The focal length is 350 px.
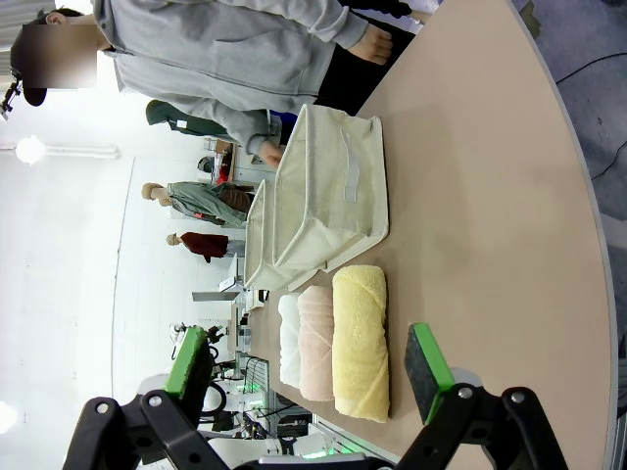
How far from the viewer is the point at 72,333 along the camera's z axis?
14.336 ft

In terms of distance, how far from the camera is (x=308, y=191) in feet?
1.59

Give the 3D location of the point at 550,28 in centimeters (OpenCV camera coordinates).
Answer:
(94.3, -85.5, 101.3)

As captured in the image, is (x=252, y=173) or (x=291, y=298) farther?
(x=252, y=173)

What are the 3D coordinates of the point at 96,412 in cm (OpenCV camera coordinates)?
(-6.1, 4.8, 7.8)

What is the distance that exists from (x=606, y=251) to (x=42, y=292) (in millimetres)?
6080

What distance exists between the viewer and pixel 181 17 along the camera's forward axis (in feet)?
1.86

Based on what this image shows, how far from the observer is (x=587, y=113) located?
91.5cm

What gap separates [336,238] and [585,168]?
36.1 centimetres

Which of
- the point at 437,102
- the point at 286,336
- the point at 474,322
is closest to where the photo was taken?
the point at 474,322

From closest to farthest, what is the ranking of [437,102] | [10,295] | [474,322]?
[474,322], [437,102], [10,295]

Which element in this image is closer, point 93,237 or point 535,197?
point 535,197

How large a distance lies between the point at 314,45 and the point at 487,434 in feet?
2.59

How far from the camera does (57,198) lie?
15.639ft

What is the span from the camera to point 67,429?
3887mm

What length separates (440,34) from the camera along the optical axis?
41.7cm

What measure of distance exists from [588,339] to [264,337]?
2219mm

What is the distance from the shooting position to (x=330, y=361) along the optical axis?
2.039 feet

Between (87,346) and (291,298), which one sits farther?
(87,346)

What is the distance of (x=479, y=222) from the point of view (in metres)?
0.35

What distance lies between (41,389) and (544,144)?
6.11m

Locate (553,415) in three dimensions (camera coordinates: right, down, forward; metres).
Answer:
(0.198, 0.144, 0.223)

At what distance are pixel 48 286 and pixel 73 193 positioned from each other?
159.0cm
